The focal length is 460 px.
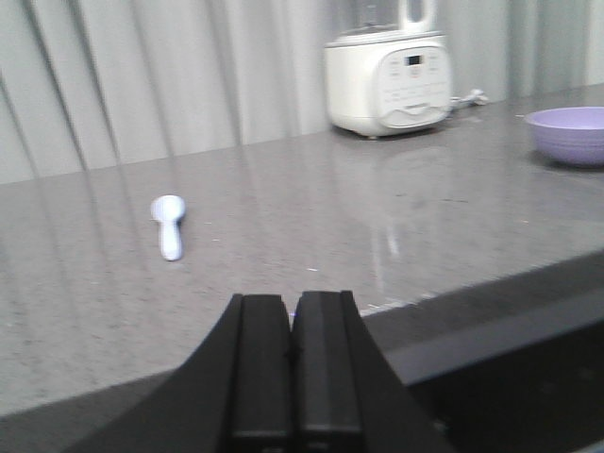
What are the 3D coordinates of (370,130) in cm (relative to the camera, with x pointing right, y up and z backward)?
(14.6, 13.6, -83.4)

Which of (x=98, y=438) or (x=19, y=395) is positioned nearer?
(x=98, y=438)

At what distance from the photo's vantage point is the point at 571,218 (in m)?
0.458

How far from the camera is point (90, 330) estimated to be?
0.370 metres

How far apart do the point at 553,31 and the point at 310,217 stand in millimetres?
912

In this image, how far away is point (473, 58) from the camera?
3.410 feet

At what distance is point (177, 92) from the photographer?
2.945ft

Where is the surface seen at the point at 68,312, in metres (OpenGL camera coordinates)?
(-0.187, -0.090, -0.399)

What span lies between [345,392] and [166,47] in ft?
2.919

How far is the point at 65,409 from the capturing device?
0.304 m

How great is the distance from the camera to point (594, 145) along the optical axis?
545 millimetres

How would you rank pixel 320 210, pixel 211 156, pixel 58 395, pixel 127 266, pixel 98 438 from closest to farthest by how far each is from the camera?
1. pixel 98 438
2. pixel 58 395
3. pixel 127 266
4. pixel 320 210
5. pixel 211 156

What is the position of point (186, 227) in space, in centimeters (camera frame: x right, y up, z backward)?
(-12.0, -2.5, -54.9)

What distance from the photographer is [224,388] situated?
0.256ft

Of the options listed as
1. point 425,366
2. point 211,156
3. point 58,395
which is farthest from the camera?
point 211,156

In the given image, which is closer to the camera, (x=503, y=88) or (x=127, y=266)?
(x=127, y=266)

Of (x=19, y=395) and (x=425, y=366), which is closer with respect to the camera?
(x=19, y=395)

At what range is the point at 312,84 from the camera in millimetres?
944

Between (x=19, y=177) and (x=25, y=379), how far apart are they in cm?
63.2

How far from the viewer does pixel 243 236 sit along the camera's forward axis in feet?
1.671

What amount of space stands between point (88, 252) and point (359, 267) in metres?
0.299

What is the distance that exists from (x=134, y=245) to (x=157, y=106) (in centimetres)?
44.4

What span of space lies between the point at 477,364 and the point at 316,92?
659 mm
